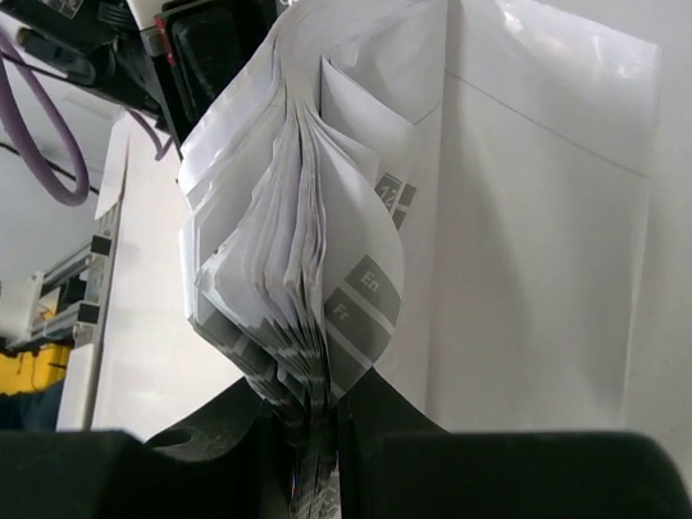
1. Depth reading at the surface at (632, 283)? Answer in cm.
24.7 cm
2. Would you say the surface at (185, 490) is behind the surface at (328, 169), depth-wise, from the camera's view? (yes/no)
no
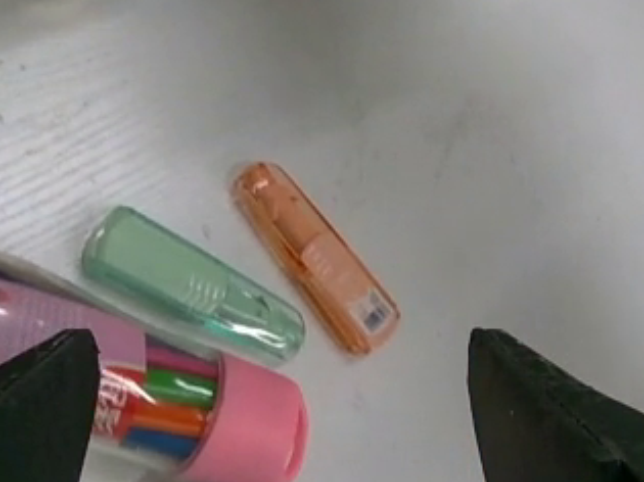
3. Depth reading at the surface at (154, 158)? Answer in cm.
29.7 cm
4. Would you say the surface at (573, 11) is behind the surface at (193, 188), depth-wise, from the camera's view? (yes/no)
yes
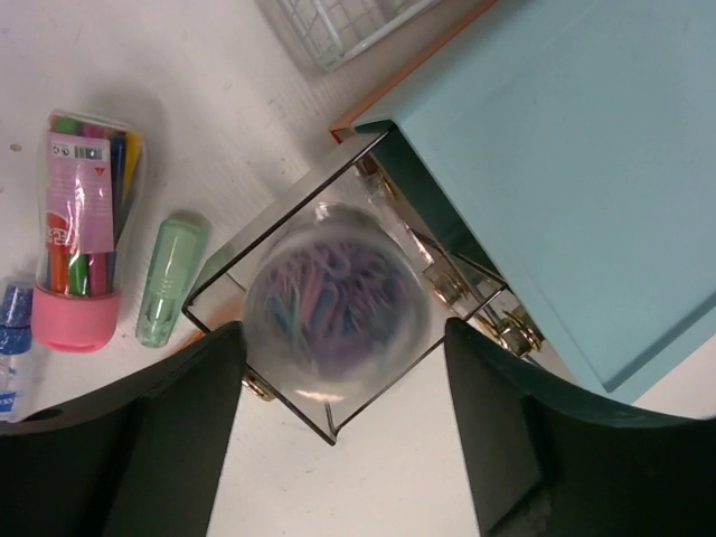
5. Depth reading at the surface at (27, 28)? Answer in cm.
23.2 cm
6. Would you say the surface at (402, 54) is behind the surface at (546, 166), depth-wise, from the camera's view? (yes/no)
yes
